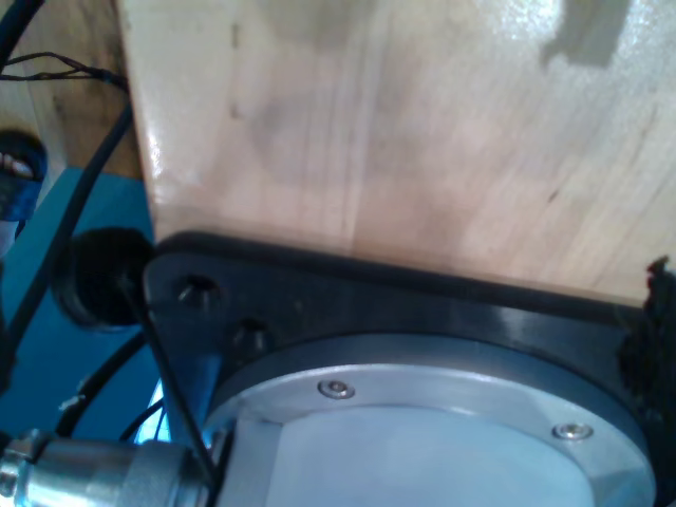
- How much farther from the viewer is the spot at <91, 76> than the spot at <507, 35> in centimetres? Answer in JSON.
- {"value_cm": 67.9}
- I'd like the distance from the camera to the black mounting plate at pixel <423, 307>. Answer in centimetres. Answer in JSON.
- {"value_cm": 13.7}
- How far off is the spot at <522, 184> from whoever took this picture in centimetres? Answer in JSON.
- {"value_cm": 11.4}
- Looking at this photo, what's the depth of the spot at <406, 221> in centimetres? Answer in JSON.
- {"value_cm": 12.5}
